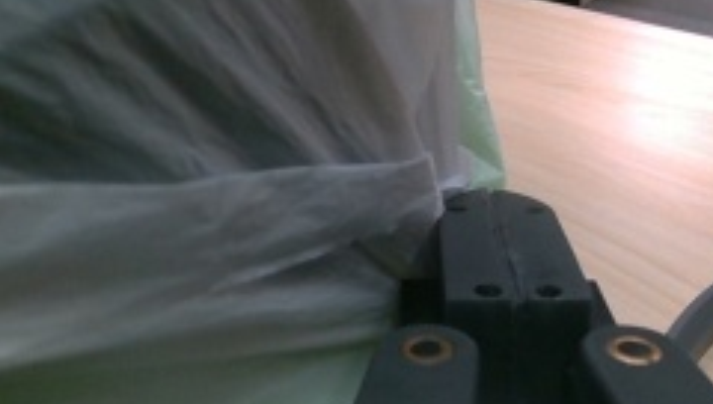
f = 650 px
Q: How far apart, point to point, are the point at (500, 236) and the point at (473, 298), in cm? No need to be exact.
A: 2 centimetres
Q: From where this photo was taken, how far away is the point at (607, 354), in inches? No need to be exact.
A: 3 inches
